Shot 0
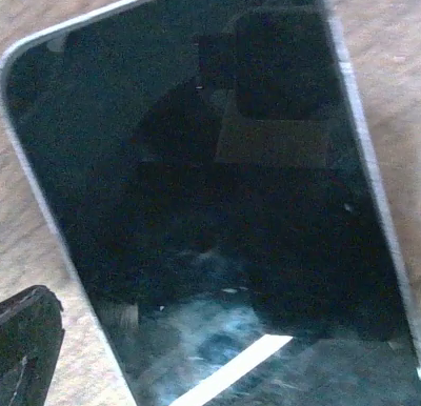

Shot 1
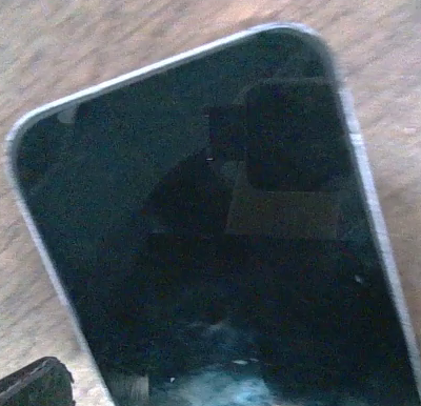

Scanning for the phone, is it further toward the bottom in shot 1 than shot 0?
Yes
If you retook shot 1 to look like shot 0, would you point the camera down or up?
Down
